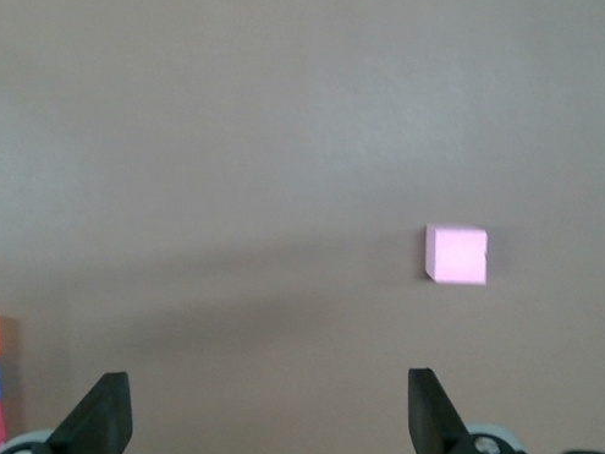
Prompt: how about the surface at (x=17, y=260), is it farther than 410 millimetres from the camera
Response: yes

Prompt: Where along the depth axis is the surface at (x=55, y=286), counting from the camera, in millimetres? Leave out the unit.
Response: 666

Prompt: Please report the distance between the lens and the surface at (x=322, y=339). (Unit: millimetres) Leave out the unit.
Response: 651

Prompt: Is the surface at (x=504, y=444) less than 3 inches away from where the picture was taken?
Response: no

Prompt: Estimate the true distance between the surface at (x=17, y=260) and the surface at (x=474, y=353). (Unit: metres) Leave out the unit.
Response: 0.645

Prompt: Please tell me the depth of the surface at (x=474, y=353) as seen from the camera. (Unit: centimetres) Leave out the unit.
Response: 64.1

